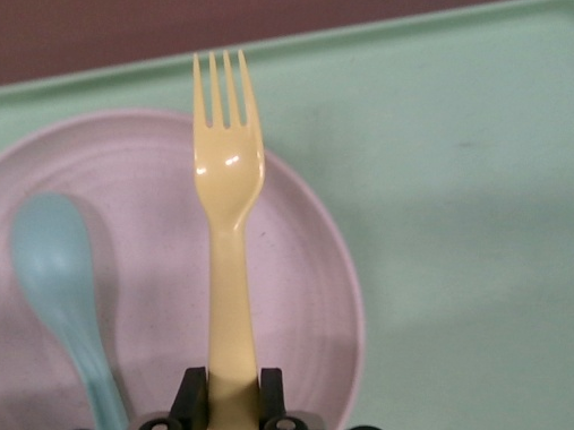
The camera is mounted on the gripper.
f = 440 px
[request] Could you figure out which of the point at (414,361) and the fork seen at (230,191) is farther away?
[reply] Farther: the point at (414,361)
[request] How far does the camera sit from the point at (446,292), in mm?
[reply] Roughly 226mm.
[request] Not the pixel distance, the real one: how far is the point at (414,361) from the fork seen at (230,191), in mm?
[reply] Roughly 139mm.
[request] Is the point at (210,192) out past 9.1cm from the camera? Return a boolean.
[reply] true
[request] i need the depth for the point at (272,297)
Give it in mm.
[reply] The point at (272,297) sits about 218mm away.
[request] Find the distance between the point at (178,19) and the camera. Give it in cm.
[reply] The depth is 21.9cm.
